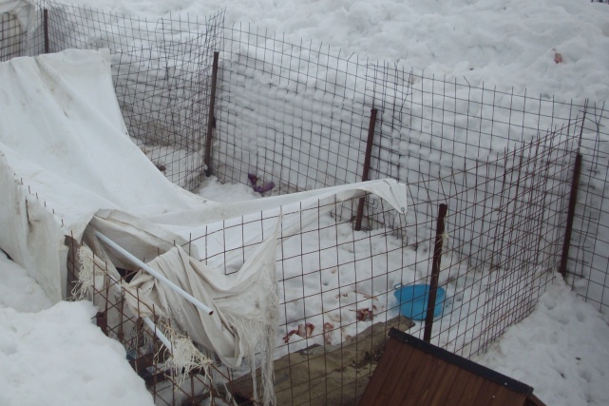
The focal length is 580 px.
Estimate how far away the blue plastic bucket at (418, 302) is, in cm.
434.0
